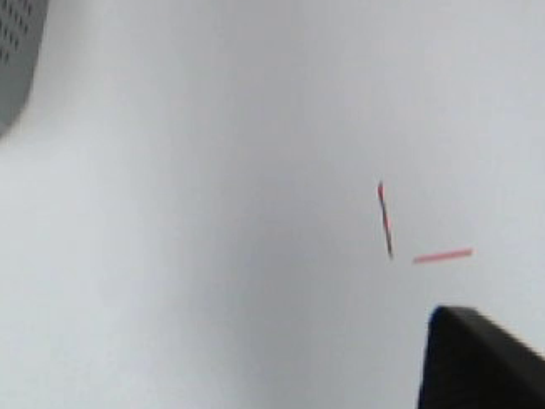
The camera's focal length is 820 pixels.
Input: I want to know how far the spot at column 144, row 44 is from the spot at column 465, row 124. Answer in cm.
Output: 17.4 centimeters
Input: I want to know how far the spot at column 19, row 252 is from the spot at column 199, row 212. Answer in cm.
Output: 9.7 centimeters
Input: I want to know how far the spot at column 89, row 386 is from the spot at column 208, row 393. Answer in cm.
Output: 6.0 centimeters
